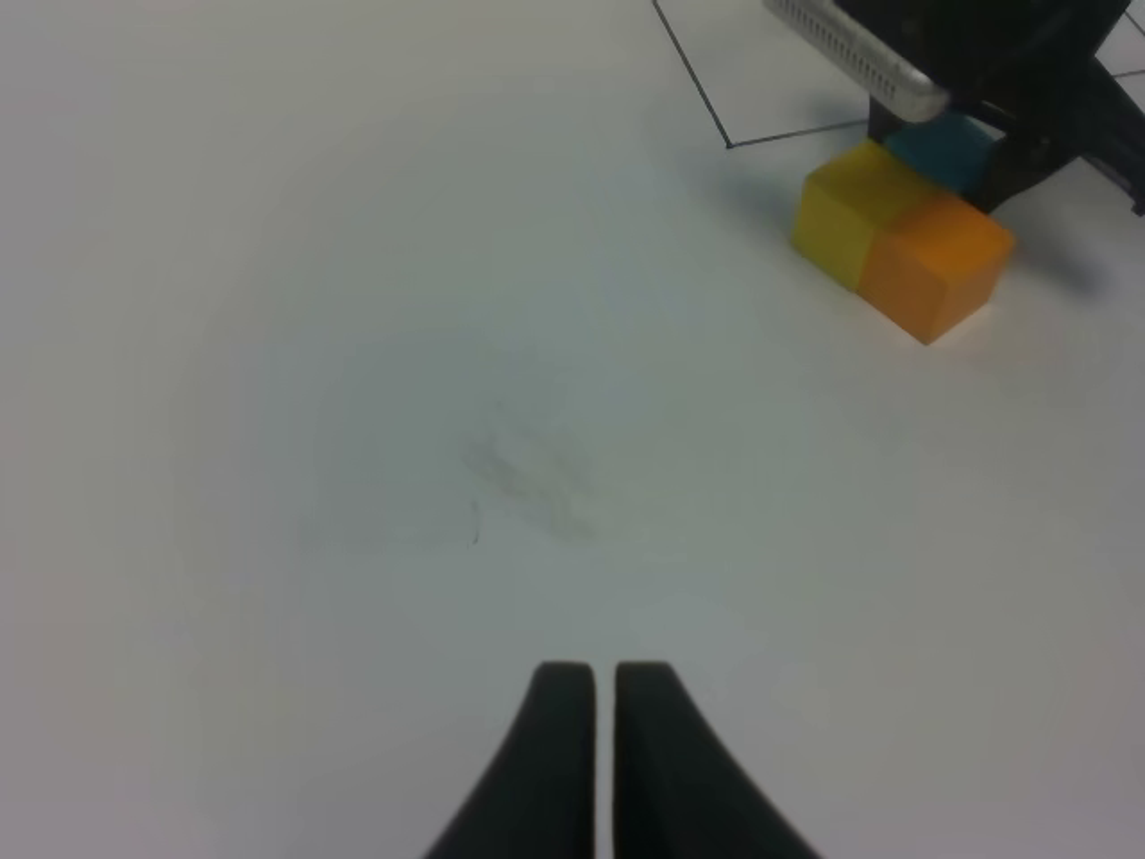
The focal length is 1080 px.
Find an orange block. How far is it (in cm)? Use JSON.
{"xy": [936, 263], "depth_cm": 39.5}
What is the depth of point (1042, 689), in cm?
33.6
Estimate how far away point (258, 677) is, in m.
0.343
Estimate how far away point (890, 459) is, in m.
0.385
